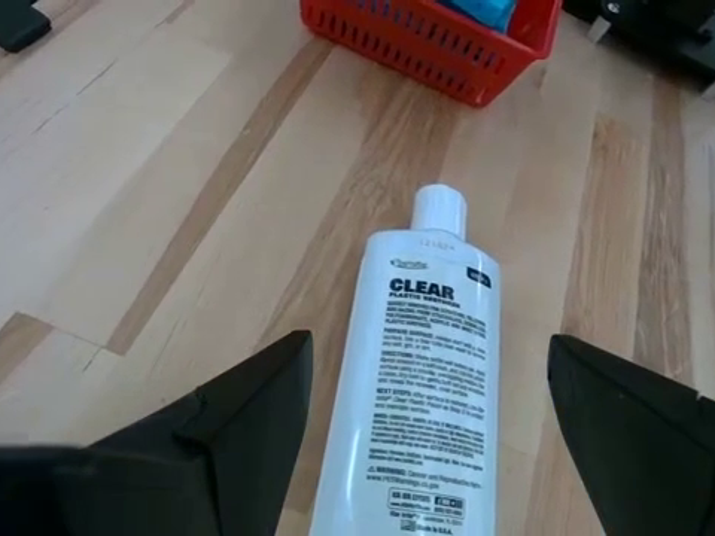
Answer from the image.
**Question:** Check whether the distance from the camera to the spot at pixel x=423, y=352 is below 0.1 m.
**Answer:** No

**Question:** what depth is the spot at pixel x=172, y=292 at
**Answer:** Around 21.0 cm

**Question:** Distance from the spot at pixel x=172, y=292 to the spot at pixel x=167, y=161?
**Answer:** Around 6.9 cm

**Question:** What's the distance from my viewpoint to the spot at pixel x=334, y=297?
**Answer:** Around 22.6 cm

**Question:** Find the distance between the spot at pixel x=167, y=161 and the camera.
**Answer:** Around 23.8 cm

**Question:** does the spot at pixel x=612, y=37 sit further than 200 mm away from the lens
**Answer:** Yes

